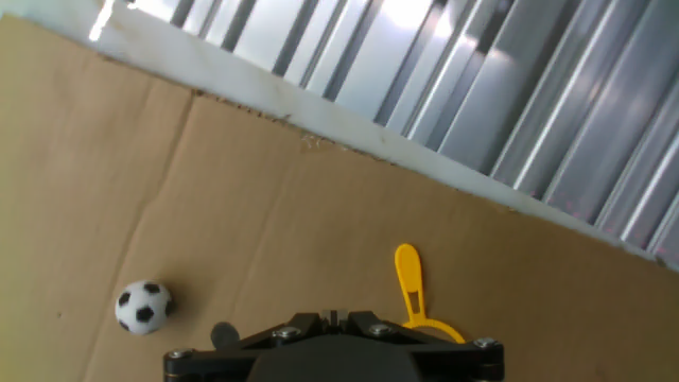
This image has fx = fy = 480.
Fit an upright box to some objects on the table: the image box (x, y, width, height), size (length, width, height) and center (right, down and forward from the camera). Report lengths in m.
small soccer ball: [115, 281, 59, 54], [0.033, 0.032, 0.027], [-0.129, 0.077, 0.327] m

